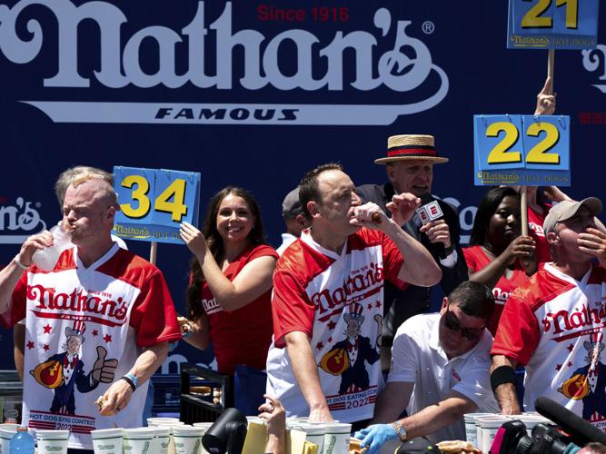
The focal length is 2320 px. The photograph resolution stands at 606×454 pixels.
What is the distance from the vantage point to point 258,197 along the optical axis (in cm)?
1274

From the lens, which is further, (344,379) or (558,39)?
(558,39)

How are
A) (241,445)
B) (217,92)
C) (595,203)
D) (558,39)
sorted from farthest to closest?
(217,92), (558,39), (595,203), (241,445)

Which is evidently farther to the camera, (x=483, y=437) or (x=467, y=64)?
(x=467, y=64)

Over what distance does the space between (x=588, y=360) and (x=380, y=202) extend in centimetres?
215

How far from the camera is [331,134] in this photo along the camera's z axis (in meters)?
12.7

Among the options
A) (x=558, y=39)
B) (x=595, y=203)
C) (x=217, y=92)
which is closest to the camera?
(x=595, y=203)

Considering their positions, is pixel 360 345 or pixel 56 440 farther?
pixel 360 345

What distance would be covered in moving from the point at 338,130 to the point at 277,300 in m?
4.56

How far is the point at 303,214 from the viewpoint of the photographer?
8969mm

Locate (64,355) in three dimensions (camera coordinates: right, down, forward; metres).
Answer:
(-0.82, 0.44, 8.03)

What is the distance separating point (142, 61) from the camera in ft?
41.4

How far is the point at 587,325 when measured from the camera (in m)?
8.30

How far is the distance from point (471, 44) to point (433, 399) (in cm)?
415

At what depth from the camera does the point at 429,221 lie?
9686mm

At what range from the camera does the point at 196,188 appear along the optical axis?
10197 millimetres

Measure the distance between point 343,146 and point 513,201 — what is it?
180cm

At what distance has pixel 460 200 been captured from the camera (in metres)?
12.9

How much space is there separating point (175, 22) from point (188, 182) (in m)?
2.60

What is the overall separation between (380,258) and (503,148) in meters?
1.83

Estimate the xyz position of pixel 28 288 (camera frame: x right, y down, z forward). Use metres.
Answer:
(-0.96, 0.21, 8.11)

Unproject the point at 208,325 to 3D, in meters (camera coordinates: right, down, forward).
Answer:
(-0.41, 0.43, 10.10)

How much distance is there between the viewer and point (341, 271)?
8406mm
